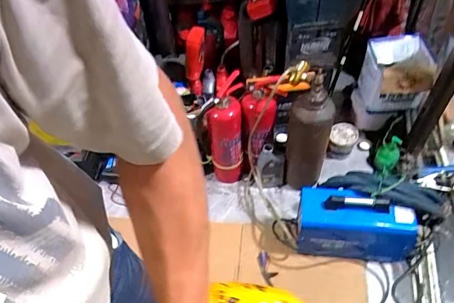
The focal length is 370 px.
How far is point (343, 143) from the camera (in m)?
1.538
